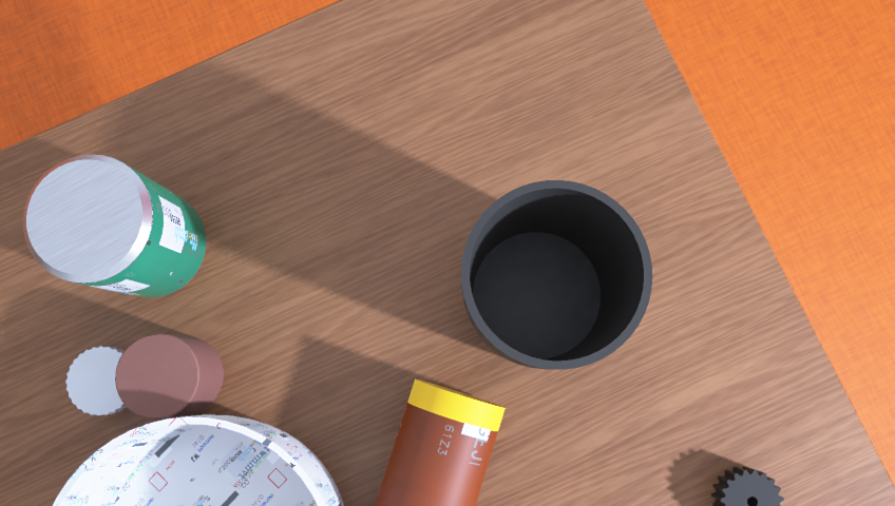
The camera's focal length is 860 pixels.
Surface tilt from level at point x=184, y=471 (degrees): 0
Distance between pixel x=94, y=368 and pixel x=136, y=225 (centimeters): 14.0
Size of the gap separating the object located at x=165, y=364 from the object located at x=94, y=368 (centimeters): 0.4
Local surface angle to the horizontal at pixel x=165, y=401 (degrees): 0
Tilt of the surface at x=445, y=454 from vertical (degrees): 85
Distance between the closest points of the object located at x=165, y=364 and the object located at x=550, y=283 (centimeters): 16.7
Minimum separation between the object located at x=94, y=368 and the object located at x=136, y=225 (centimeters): 3.7
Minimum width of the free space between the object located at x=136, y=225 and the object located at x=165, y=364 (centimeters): 3.0
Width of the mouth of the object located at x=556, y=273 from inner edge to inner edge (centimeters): 9.0
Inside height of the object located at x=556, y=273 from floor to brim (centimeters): 13.2
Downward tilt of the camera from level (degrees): 82
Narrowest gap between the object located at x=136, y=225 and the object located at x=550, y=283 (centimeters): 17.7
